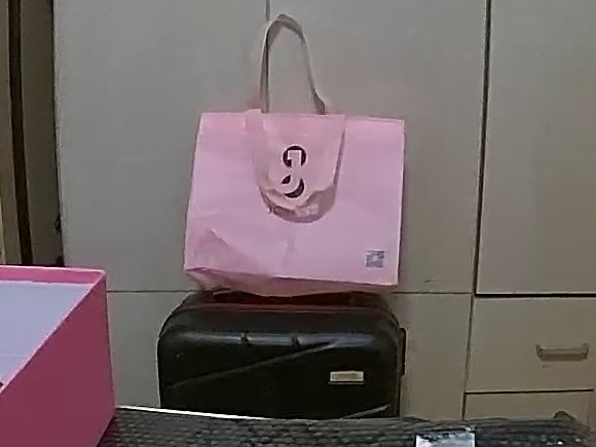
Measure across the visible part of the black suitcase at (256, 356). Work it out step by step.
Real size ≈ 35.6 cm
Opposite edges: (157, 356), (404, 356)
Size in the image = 404 - 157 = 247 px
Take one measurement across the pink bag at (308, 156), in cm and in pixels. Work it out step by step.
Real size ≈ 31.2 cm
Opposite edges: (195, 150), (403, 162)
Size in the image = √((403 - 195)² + (162 - 150)²) = 208 px
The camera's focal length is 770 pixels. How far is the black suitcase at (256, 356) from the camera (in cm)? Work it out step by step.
Distance from the camera = focal length · real size / size in the image = 770 · 35.6 / 247 = 111.0 cm
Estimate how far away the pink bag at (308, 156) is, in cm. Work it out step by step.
Distance from the camera = focal length · real size / size in the image = 770 · 31.2 / 208 = 115.5 cm
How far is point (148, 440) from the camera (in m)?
0.53
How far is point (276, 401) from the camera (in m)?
1.10
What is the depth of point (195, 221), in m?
1.11
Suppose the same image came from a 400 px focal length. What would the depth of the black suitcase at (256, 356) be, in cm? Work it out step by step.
Distance from the camera = focal length · real size / size in the image = 400 · 35.6 / 247 = 57.7 cm
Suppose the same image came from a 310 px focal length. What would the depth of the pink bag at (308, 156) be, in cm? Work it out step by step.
Distance from the camera = focal length · real size / size in the image = 310 · 31.2 / 208 = 46.5 cm
